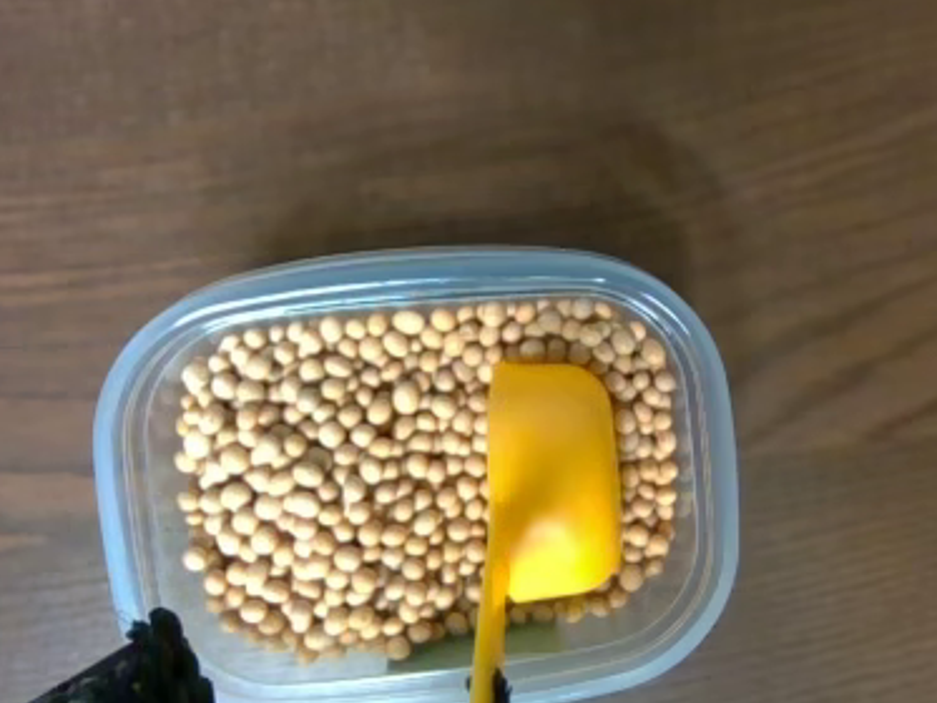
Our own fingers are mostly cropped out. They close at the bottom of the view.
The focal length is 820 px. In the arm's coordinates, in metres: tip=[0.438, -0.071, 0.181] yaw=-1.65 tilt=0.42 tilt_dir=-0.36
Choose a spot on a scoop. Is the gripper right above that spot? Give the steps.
Scoop: pixel (553, 546)
Going straight down, the gripper lands at: (528, 505)
Offset right in the picture ≈ 0.007 m
Offset up in the picture ≈ -0.010 m
Picture right, in the arm's axes = (cos(yaw), sin(yaw)) = (cos(-1.65), sin(-1.65)) = (-0.079, -0.997)
Picture up, in the arm's axes = (-sin(yaw), cos(yaw)) = (0.997, -0.079)
Move = offset right * picture right + offset up * picture up = 0.007 * (-0.079, -0.997) + (-0.010) * (0.997, -0.079) = (-0.011, -0.006) m
New position = tip + move = (0.438, -0.071) + (-0.011, -0.006) = (0.427, -0.077) m
Length of the move = sqrt((-0.011)^2 + (-0.006)^2) = 0.013 m
Lined up (within 0.02 m)? 0.013 < 0.02, so yes
